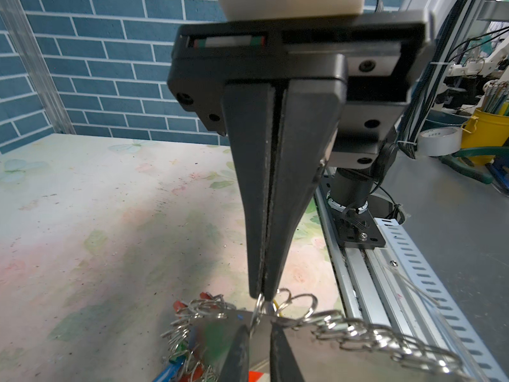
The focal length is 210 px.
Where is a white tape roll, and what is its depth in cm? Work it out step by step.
Position in the image: (438, 142)
Opposite edges: (439, 127), (439, 155)
Apparent span = 155 - 127 = 28 px
Real span ≈ 7.2 cm
Distance = focal length · real span / apparent span = 210 · 7.2 / 28 = 54.0 cm
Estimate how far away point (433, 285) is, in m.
0.28
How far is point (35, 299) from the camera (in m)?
0.24
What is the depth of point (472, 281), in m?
0.28
